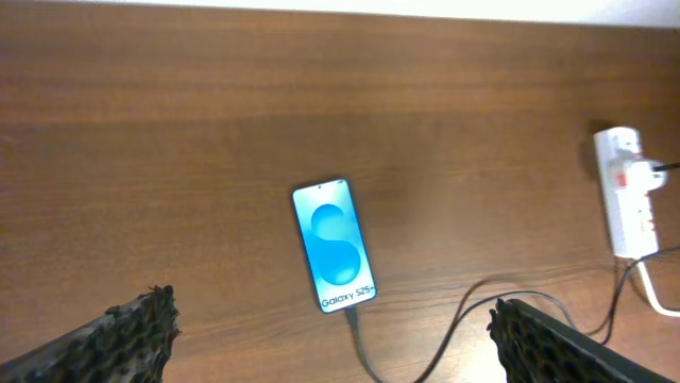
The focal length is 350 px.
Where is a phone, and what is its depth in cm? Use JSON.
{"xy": [322, 201], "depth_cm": 43.7}
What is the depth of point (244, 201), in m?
0.425
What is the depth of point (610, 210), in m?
0.551
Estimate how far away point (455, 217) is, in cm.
49.2
